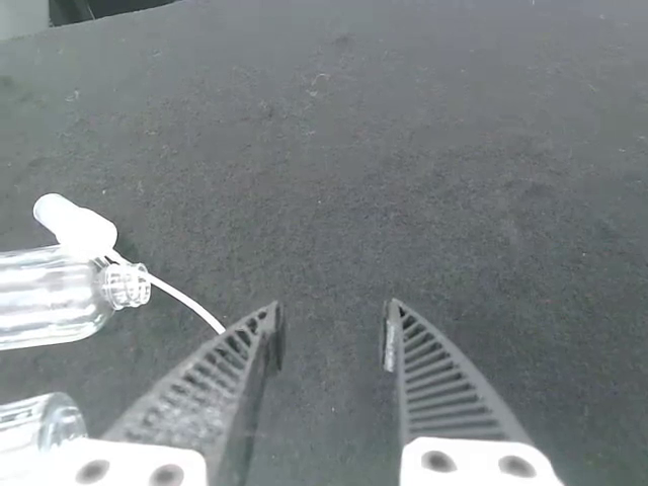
Which is nearest the camera out of the spot at pixel [157, 301] and the spot at pixel [524, 417]?
[A] the spot at pixel [524, 417]
[B] the spot at pixel [157, 301]
[A] the spot at pixel [524, 417]
Which is nearest the camera out of the spot at pixel [519, 66] and the spot at pixel [435, 229]?
[A] the spot at pixel [519, 66]
[B] the spot at pixel [435, 229]
[B] the spot at pixel [435, 229]
Which is nearest the camera out of the spot at pixel [138, 247] and the spot at pixel [429, 92]?
[A] the spot at pixel [429, 92]
[B] the spot at pixel [138, 247]
[B] the spot at pixel [138, 247]
For the log: distance between the spot at pixel [323, 237] and the spot at pixel [524, 417]?
[A] 7.1 cm
[B] 11.5 cm
[B] 11.5 cm
In this picture, how far from the camera is the spot at pixel [323, 237]?
[A] 22.9 cm
[B] 36.3 cm
[A] 22.9 cm
